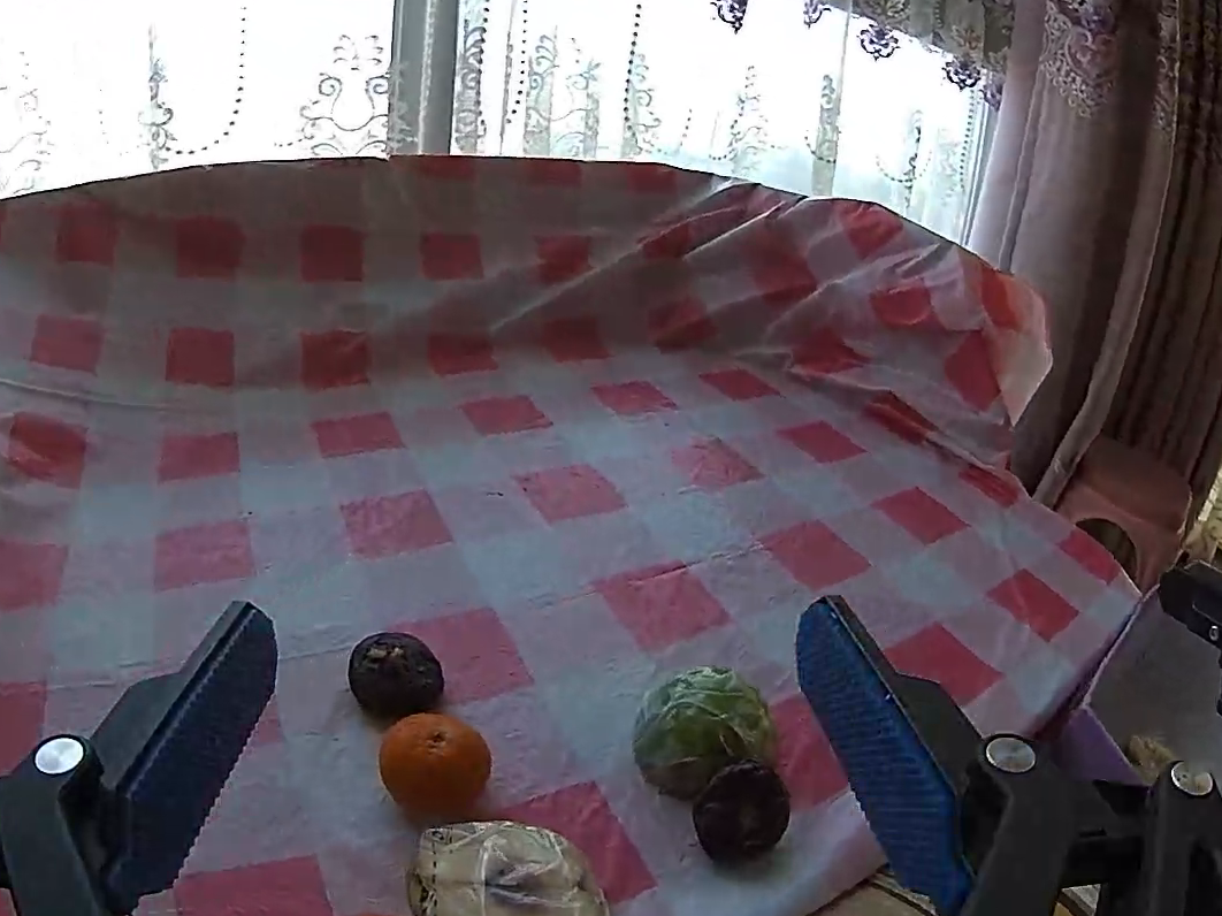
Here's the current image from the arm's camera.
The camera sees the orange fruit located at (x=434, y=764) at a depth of 22.9 centimeters.
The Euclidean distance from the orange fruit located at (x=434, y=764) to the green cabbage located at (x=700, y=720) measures 10.3 centimeters.
